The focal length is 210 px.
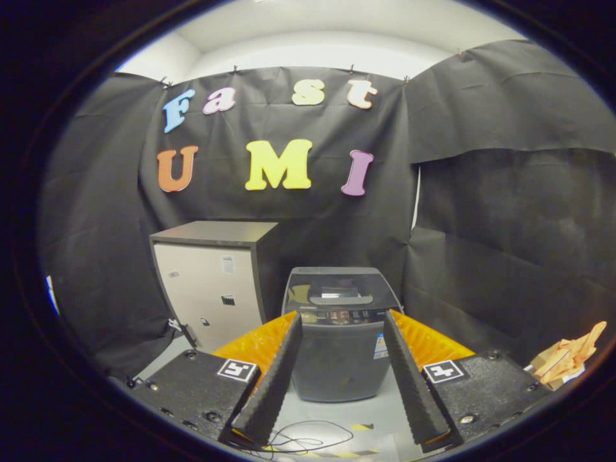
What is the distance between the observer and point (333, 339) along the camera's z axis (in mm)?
538

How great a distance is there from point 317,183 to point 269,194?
27.3 cm

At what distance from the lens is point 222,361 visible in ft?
0.235

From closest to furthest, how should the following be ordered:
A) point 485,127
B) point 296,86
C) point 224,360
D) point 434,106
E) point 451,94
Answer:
point 224,360
point 485,127
point 451,94
point 434,106
point 296,86

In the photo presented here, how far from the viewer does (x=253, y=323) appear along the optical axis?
0.581m

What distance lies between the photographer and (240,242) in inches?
21.48

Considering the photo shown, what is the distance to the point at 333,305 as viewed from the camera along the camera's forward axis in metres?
0.620

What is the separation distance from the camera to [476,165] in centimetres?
60.8

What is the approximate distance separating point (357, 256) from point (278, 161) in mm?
773

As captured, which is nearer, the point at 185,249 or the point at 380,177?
the point at 185,249

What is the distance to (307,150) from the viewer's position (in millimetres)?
1043

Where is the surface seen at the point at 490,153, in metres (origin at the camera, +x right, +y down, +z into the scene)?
(0.705, -0.372, 0.521)

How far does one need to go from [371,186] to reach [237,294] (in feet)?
3.068

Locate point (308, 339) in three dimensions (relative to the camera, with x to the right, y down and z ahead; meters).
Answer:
(-0.013, 0.374, 0.544)

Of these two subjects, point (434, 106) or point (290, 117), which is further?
point (290, 117)

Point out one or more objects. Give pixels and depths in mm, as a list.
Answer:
- dark grey top-loading washing machine (341, 333): 533 mm
- small cabinet (217, 289): 573 mm

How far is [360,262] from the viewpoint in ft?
3.948

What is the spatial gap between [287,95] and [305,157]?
50.2 cm
